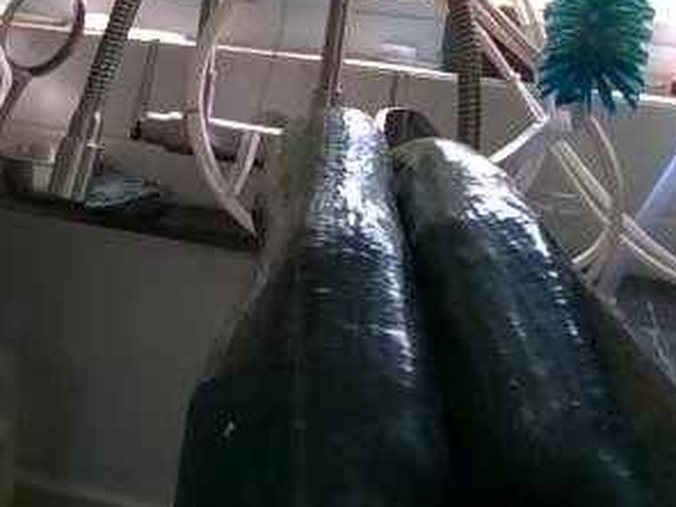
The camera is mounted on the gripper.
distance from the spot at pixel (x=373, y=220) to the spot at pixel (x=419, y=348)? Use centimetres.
Approx. 1.3 centimetres
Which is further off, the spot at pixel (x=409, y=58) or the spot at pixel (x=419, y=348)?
The spot at pixel (x=409, y=58)
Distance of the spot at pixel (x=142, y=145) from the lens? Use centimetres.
Approx. 69.3 centimetres
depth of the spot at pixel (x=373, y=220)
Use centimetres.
Approx. 7.1 centimetres
